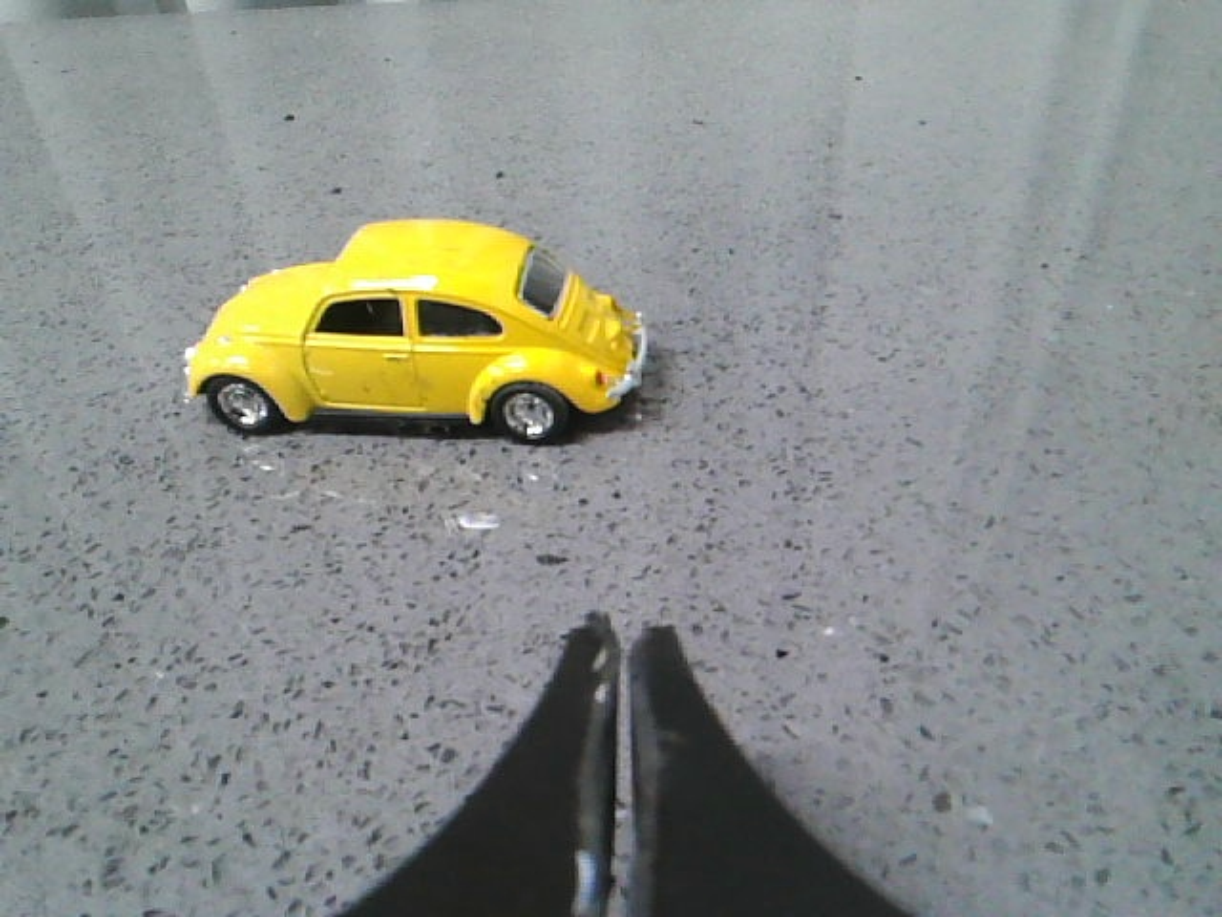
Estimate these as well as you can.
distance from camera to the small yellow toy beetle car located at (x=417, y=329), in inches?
8.3 in from the camera.
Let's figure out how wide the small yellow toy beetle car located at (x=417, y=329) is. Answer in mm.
About 49 mm.
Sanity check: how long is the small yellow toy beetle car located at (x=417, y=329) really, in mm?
106 mm.
